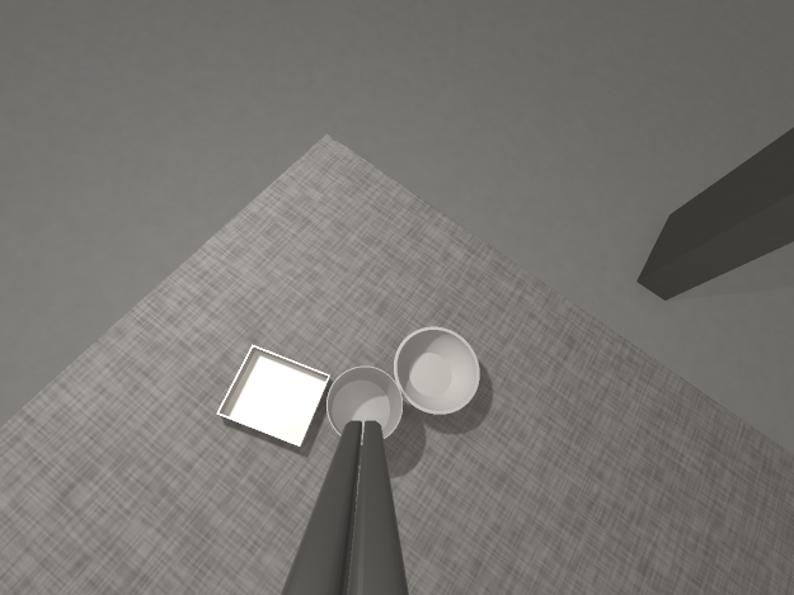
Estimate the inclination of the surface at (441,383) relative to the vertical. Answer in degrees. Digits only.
89
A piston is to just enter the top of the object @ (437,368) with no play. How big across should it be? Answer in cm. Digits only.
10.2
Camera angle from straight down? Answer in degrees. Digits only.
24
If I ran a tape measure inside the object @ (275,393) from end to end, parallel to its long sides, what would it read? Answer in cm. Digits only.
9.9
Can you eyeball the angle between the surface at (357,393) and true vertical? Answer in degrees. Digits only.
90
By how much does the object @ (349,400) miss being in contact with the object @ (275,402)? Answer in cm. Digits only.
1.1
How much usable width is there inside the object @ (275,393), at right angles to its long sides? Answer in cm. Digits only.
8.5
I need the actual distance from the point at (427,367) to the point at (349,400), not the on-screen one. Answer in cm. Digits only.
11.1
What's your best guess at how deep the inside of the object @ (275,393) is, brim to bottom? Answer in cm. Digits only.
1.9
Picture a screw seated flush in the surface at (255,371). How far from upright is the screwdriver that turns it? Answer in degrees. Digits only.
0
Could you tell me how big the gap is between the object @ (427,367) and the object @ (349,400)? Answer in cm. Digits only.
0.5
